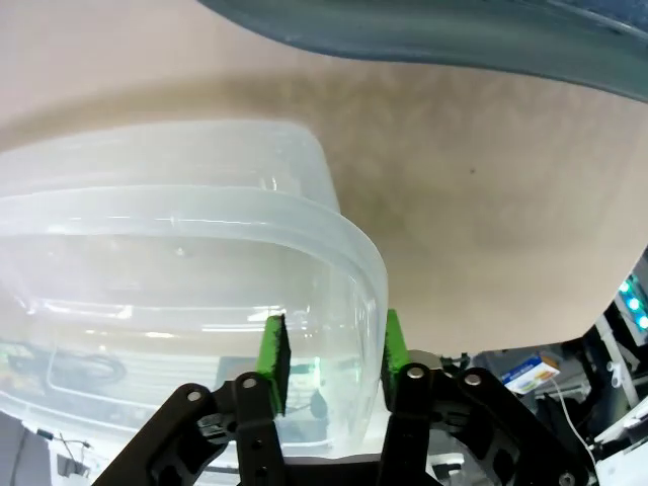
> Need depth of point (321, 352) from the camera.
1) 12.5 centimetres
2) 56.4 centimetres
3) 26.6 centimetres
3) 26.6 centimetres
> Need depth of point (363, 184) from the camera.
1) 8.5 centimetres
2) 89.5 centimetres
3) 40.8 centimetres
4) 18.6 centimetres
4) 18.6 centimetres
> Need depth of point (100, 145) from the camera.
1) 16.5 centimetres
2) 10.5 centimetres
1) 16.5 centimetres
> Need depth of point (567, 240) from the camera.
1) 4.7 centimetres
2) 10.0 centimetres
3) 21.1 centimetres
3) 21.1 centimetres
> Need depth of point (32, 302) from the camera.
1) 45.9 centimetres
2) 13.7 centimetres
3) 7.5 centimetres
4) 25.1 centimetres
4) 25.1 centimetres
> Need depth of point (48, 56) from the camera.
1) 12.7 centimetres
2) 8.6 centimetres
1) 12.7 centimetres
